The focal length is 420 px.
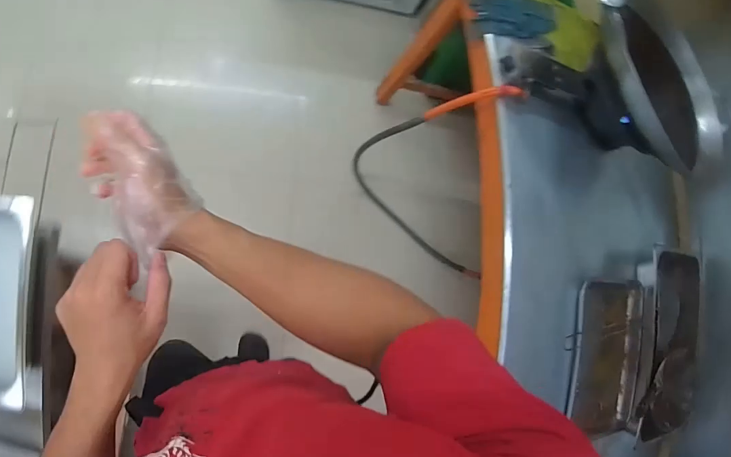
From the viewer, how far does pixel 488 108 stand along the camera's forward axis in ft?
2.991

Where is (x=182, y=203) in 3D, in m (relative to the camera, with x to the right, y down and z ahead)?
(-0.159, -0.023, 0.342)

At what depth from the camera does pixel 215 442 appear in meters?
0.283

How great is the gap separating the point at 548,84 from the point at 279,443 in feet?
3.125

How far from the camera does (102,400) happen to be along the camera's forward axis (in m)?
0.275

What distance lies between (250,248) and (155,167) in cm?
11.4

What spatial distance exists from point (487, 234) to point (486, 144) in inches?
7.96

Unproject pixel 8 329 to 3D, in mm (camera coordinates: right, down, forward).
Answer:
(-500, 145, 425)

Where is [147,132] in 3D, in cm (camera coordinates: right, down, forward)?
(-20.3, -9.5, 35.3)

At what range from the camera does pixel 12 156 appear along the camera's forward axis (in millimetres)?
1163

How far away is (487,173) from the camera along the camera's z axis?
919mm

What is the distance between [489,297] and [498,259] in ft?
0.268

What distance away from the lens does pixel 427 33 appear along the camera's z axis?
1247mm

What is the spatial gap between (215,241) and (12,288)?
377mm

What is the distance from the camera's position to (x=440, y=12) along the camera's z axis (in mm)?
1187

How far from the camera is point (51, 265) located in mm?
559

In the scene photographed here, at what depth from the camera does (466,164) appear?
1.963 meters
